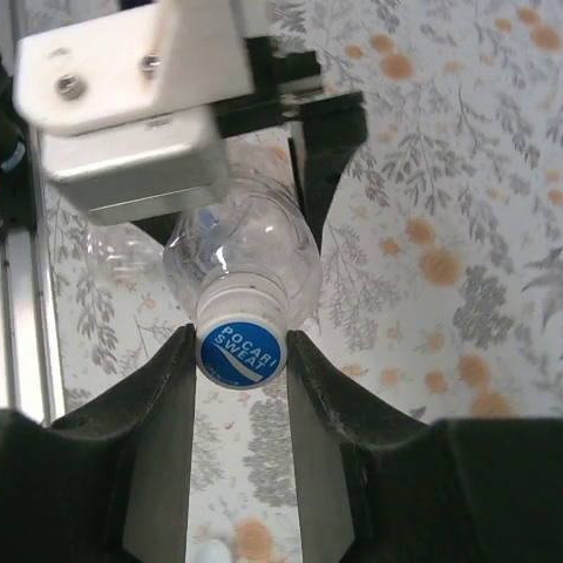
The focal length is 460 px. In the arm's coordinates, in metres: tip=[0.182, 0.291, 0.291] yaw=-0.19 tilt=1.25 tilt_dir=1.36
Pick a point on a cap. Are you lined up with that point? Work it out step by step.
Cap: pixel (239, 355)
Going straight down, the gripper lands at: (244, 338)
Error right in the image ≈ -0.003 m
Error up in the image ≈ -0.012 m
Image right, in the arm's axes = (cos(yaw), sin(yaw)) = (cos(-0.19), sin(-0.19)) = (0.982, -0.189)
Image up, in the arm's axes = (-sin(yaw), cos(yaw)) = (0.189, 0.982)
Move = error right × image right + error up × image up = -0.003 × (0.982, -0.189) + (-0.012) × (0.189, 0.982) = (-0.005, -0.011) m
Goal = tip + move = (0.182, 0.291) + (-0.005, -0.011) = (0.177, 0.280) m
Distance to move = √((-0.005)² + (-0.011)²) = 0.012 m
Lined up (within 0.02 m)? 0.012 < 0.02, so yes
